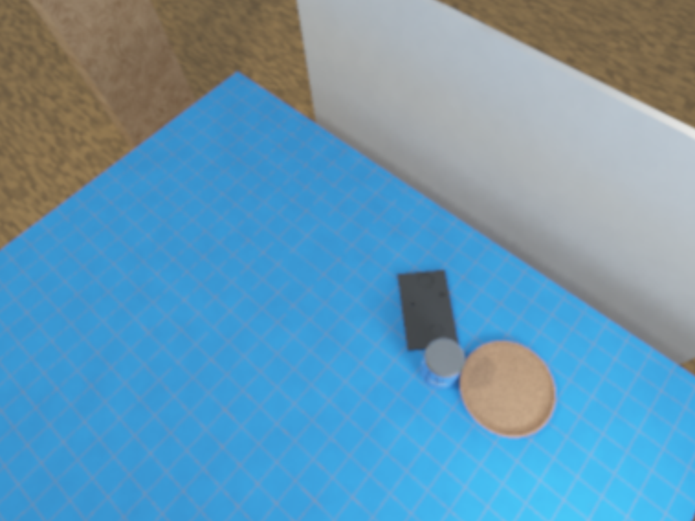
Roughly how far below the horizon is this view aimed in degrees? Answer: 64
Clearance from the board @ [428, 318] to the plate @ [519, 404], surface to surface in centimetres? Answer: 3.1
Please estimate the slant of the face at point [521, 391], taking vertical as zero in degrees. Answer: 90
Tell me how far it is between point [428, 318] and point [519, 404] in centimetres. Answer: 24.5
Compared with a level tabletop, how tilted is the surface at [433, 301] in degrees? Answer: 1
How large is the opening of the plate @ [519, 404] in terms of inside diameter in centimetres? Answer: 17.7
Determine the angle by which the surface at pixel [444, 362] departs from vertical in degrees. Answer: 90
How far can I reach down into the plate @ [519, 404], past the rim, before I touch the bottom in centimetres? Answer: 1.6
